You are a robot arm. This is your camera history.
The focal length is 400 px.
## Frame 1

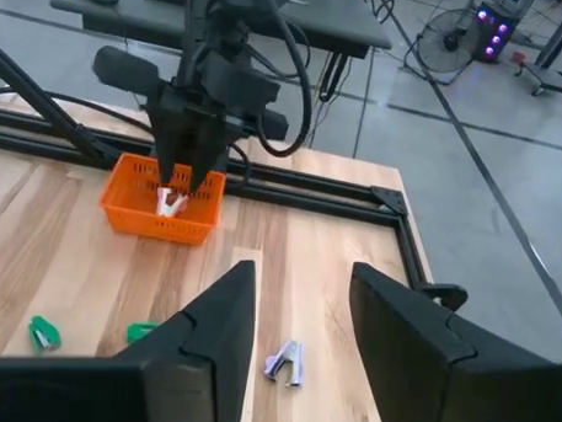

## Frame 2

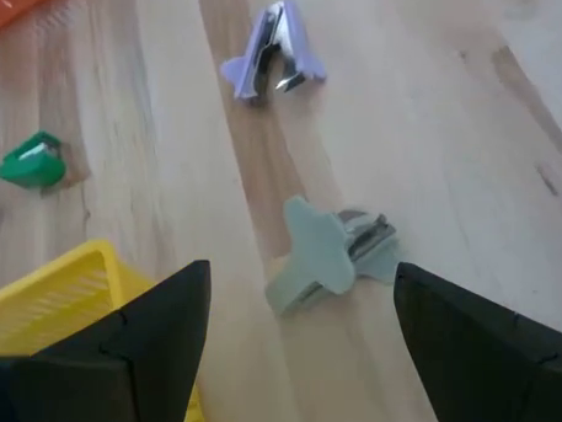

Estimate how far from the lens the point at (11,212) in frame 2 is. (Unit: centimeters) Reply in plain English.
Close to 24.9 cm.
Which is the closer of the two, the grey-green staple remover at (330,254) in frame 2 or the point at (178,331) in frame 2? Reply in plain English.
The point at (178,331) in frame 2 is nearer the lens.
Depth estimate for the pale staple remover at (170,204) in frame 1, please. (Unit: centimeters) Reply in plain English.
I'd say 57.6 cm.
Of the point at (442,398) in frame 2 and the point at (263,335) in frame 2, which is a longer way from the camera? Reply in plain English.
The point at (263,335) in frame 2 lies farther out.
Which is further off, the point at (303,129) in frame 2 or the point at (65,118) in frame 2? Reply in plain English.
It's the point at (65,118) in frame 2.
